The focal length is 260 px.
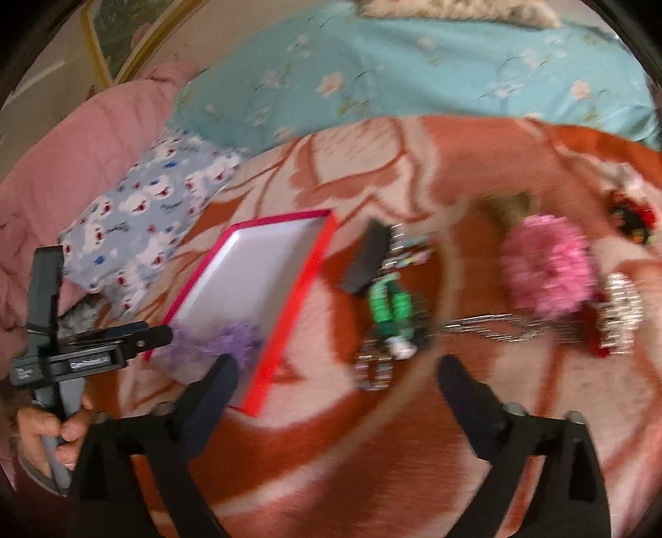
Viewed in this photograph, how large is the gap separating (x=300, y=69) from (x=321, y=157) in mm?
227

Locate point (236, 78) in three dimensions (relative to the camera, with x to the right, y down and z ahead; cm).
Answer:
(-25.4, -52.0, 45.4)

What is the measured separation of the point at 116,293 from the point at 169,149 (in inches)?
15.25

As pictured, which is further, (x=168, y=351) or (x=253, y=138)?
(x=253, y=138)

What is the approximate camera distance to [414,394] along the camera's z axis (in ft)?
0.586

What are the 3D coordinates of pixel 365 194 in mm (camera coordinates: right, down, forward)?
(49, -145, 399)

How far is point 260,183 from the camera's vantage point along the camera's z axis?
1.774 feet

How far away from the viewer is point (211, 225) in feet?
1.735

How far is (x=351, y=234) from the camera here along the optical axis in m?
0.352

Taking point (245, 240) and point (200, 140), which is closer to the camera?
point (245, 240)

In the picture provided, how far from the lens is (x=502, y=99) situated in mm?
334

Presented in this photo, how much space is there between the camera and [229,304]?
0.326 meters

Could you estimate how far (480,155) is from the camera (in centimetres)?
34.9

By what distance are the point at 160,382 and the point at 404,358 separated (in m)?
0.300

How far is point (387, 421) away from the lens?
172mm

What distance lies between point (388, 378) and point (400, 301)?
2.98 inches

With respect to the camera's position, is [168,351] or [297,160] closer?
[168,351]

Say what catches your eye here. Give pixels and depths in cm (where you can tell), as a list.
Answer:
- black comb [368,256]: 29.4 cm
- pink scrunchie [545,267]: 15.9 cm
- beaded ring [374,370]
- pink quilt [62,165]
- silver chain [496,328]
